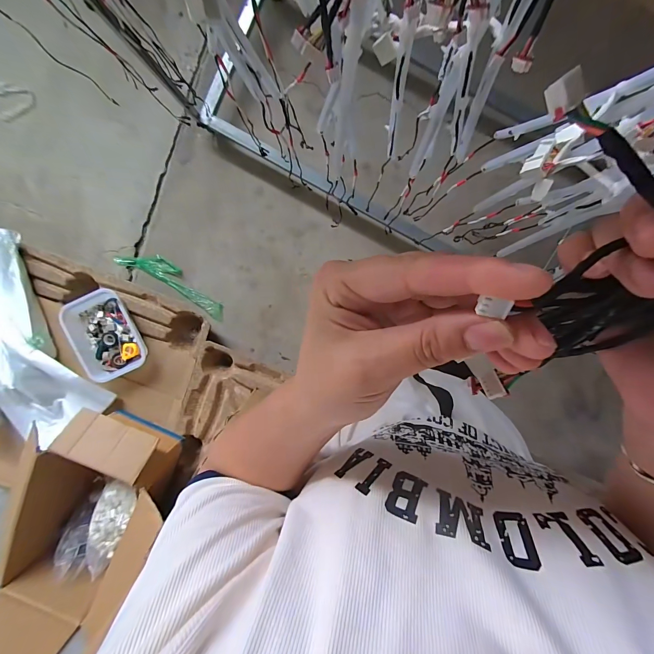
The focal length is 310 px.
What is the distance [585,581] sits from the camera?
0.597ft

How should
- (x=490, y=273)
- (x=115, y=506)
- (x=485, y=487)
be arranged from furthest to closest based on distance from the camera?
1. (x=115, y=506)
2. (x=485, y=487)
3. (x=490, y=273)

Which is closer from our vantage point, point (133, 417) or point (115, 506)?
point (115, 506)

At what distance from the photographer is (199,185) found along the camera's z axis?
4.336 ft

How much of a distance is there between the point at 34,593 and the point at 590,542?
166.2cm

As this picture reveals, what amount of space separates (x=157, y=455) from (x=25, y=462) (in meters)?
0.42

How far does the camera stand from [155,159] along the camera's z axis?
51.05 inches

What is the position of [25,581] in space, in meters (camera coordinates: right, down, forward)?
(-1.055, 0.891, 1.103)

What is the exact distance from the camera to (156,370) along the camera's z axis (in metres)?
1.32

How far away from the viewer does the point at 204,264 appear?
1.39m

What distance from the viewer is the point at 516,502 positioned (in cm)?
22.6

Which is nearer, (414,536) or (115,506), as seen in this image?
(414,536)

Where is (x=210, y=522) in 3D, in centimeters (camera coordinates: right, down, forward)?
(-8.8, 14.7, 23.8)

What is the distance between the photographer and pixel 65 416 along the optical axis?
1.27 m

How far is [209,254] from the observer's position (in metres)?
1.39

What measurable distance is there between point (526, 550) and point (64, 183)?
1.80 metres

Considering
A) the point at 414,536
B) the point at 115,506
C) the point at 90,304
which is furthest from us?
the point at 90,304

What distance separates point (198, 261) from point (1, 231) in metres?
0.71

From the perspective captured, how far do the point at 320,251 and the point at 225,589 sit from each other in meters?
1.23

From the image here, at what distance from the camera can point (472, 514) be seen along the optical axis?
217mm

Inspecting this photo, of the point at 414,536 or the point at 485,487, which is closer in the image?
the point at 414,536

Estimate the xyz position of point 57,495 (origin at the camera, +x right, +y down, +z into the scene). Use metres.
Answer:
(-0.980, 0.614, 1.144)

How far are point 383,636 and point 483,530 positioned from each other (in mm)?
91
